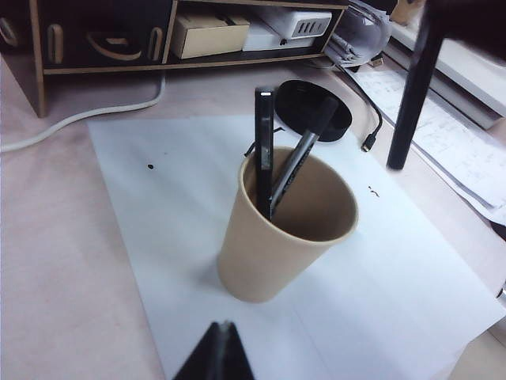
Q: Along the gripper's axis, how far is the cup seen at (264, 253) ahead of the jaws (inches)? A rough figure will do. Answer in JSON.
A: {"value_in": 4}
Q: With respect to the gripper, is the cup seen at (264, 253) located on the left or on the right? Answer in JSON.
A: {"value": "right"}
